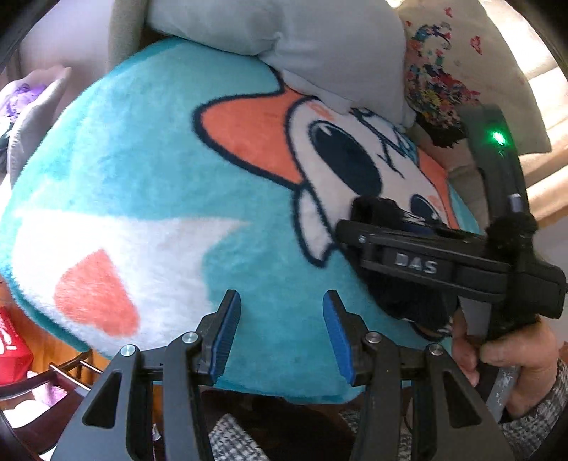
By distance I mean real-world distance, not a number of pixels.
Query: how far pixel [183, 106] from pixel [196, 248]
A rough figure will do. Use a full sentence.
Result: A string stretched from pixel [183, 106] to pixel [196, 248] would measure 12 centimeters.
Query: Tell me the distance between the camera and pixel [214, 261]. A rough figure will do. Use a full sentence.
Result: The estimated depth of pixel [214, 261] from the camera is 13 centimeters.
Query: Could you tell me how far apart pixel [214, 261] and pixel [149, 230] really are? A rough figure will do. Use a full sentence.
Result: Pixel [214, 261] and pixel [149, 230] sit about 5 centimeters from each other.
Query: Tell me the distance between the camera and pixel [149, 230]. A rough figure will do. Use a full sentence.
Result: The camera sees pixel [149, 230] at a depth of 11 centimeters.
Query: Check which of pixel [219, 353] and pixel [183, 106] is farther from the camera. Use a full sentence.
Result: In terms of distance to the camera, between pixel [219, 353] and pixel [183, 106] the larger belongs to pixel [183, 106].
Query: Say which is nearer to the lens: pixel [143, 303] or pixel [196, 248]. Use a full sentence.
Result: Weighing pixel [143, 303] against pixel [196, 248] for camera distance, the nearer is pixel [143, 303].
Query: What distance separates pixel [115, 269] from the camera? A rough figure will do. Use a full sentence.
Result: Measured from the camera, pixel [115, 269] is 10 centimeters away.
